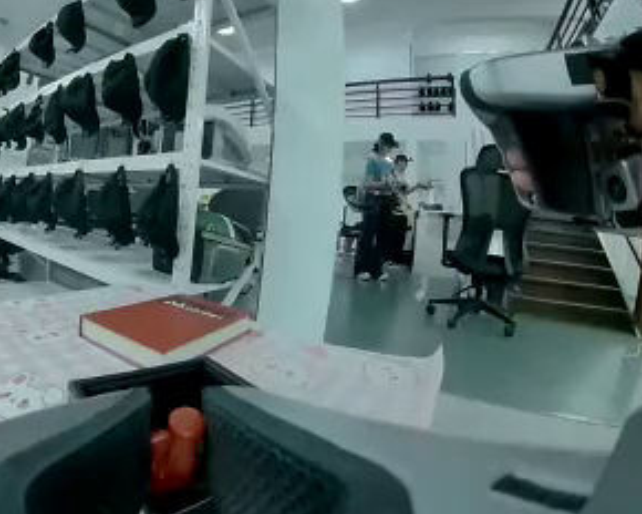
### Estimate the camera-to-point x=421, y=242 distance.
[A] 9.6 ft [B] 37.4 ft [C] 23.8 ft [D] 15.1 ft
[D] 15.1 ft

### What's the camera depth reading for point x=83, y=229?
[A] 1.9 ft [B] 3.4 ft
[B] 3.4 ft

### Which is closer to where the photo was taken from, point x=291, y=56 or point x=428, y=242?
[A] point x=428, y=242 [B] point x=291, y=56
[B] point x=291, y=56

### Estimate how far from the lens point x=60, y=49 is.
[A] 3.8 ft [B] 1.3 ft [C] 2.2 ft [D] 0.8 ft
[A] 3.8 ft

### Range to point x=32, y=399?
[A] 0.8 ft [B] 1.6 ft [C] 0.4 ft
[A] 0.8 ft

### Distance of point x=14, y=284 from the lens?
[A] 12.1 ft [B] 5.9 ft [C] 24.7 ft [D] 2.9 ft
[B] 5.9 ft

